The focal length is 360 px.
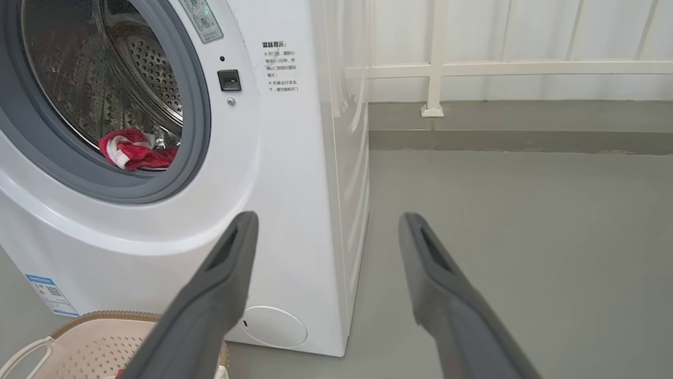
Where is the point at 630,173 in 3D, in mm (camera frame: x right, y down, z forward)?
(822, -46, 1024)

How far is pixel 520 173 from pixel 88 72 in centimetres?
112.1

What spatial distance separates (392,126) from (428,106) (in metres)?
0.169

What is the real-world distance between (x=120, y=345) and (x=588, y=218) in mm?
1034

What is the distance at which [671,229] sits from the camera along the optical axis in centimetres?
82.5

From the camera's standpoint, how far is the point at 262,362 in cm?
61.2

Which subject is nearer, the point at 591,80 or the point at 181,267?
the point at 181,267

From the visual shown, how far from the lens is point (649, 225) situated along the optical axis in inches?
33.16

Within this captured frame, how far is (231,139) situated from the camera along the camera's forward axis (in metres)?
0.411

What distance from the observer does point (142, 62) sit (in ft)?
2.533

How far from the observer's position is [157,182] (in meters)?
0.463

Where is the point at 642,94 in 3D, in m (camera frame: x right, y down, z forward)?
(1.075, -0.336, 1.284)

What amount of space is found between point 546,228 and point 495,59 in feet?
2.105

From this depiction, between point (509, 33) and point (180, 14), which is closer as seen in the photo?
point (180, 14)

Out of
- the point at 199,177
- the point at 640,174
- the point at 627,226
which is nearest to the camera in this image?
the point at 199,177

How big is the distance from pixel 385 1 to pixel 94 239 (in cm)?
109.2

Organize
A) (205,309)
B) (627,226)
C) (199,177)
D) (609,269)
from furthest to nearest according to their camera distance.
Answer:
(627,226)
(609,269)
(199,177)
(205,309)

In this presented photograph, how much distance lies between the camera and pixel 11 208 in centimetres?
52.2

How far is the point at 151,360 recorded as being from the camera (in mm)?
58

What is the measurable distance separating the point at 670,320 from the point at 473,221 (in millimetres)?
398

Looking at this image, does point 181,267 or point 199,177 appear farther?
point 181,267

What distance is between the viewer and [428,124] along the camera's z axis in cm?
123.6

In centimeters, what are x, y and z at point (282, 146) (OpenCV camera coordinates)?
(-6.0, -4.7, 38.3)
